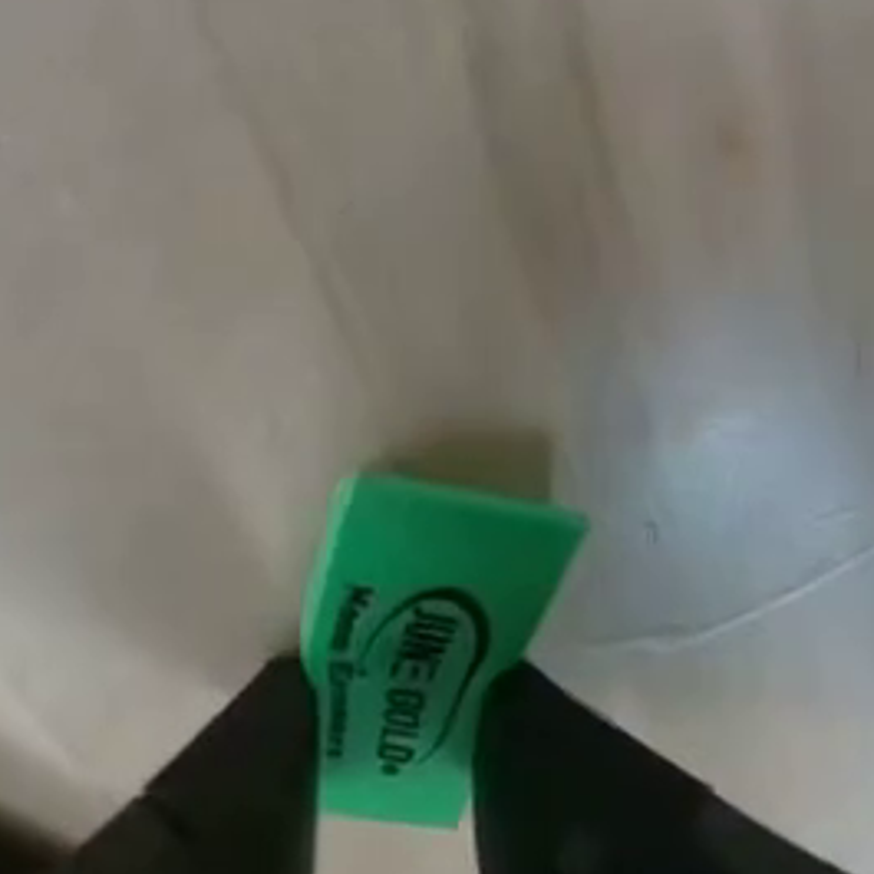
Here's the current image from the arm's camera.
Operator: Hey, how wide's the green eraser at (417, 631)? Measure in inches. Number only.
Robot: 0.7
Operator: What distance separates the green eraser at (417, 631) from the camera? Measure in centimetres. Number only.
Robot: 9.3
